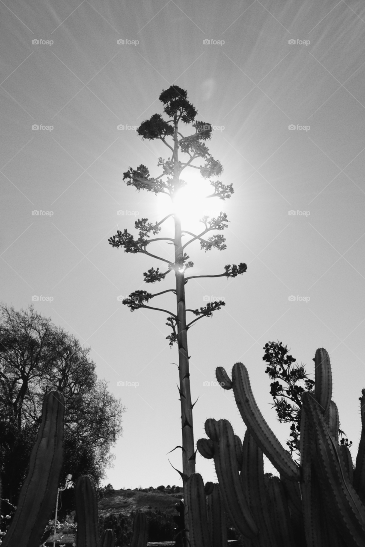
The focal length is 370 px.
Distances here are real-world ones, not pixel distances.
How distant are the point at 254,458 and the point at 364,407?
4.16ft

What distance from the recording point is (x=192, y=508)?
3.95 meters

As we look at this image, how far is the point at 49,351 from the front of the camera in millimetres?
19906

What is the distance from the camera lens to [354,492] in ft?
9.07

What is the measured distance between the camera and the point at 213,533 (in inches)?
161

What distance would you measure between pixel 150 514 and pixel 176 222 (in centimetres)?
1770

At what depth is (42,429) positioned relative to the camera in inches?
102

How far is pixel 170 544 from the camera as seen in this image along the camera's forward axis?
14273mm

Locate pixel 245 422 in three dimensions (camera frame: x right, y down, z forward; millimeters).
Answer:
(656, 1559, 3850)

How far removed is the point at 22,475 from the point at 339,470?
18108 mm

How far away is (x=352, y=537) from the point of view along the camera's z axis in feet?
8.64

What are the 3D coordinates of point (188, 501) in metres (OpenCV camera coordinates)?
(0.07, 2.49, 4.03)

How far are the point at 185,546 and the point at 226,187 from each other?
8593 mm

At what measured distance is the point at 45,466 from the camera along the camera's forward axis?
2.45 m

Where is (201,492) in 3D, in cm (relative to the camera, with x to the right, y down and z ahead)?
(21, 240, 404)

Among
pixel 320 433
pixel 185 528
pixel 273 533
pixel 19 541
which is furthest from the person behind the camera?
pixel 185 528

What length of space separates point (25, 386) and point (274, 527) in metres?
17.8

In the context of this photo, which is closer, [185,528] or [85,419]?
[185,528]

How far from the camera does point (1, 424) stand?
54.9 ft

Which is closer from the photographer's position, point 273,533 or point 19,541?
point 19,541

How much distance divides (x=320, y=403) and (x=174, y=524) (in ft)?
60.0

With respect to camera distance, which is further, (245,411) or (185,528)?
(185,528)

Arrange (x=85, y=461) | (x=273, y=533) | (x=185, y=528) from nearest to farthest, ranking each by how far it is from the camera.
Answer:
(x=273, y=533), (x=185, y=528), (x=85, y=461)
